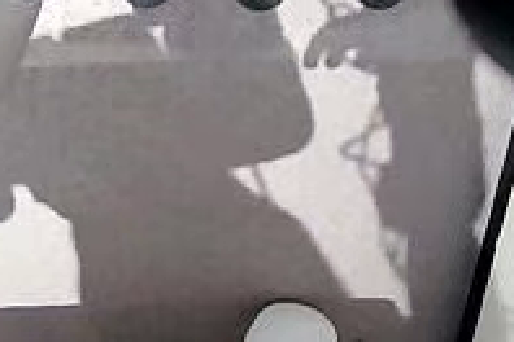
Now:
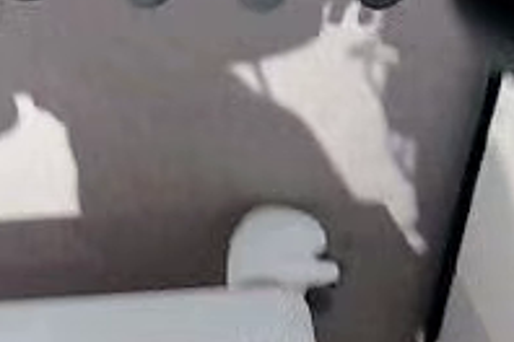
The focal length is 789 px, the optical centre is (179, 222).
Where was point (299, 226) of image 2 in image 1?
[310, 325]
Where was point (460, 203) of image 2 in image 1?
[466, 305]
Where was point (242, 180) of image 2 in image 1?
[250, 274]
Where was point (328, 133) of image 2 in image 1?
[336, 235]
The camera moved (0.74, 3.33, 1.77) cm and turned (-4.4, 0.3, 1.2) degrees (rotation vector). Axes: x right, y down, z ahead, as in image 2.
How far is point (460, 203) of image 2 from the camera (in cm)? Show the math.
Same point in image 1: (466, 305)
Lens distortion: small
Without the rotation = (466, 305) rotated by (4.4, -0.3, -1.2) degrees = (461, 238)
Disparity in y = 238 - 203 = 35 px
Pixels from centre = 238 - 222 = 16 px
Depth = (focal length × move down - pixels from centre × move ahead) / disparity = (789 × 3.33 - 16 × 1.77) / 35 = (2627.37 - 28.32) / 35 = 2599.05 / 35 = 74.3 cm
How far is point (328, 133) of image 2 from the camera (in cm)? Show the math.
Same point in image 1: (336, 235)
Lens distortion: small
Without the rotation = (336, 235) rotated by (4.4, -0.3, -1.2) degrees = (332, 171)
Disparity in y = 171 - 133 = 38 px
Pixels from centre = 171 - 222 = -51 px
Depth = (focal length × move down - pixels from centre × move ahead) / disparity = (789 × 3.33 - (-51) × 1.77) / 38 = (2627.37 - (-90.27)) / 38 = 2717.64 / 38 = 71.5 cm
